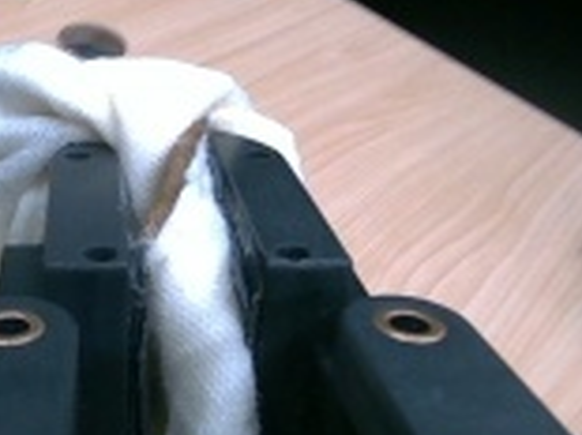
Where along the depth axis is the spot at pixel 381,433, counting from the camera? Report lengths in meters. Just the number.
0.070
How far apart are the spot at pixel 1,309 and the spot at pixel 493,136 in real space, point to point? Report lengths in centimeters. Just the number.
59.5
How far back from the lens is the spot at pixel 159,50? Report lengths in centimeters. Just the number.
58.6
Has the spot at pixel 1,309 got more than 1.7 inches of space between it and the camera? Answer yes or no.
Yes.
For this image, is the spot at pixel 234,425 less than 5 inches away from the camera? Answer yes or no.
Yes.
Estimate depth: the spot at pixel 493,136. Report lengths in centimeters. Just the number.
64.0
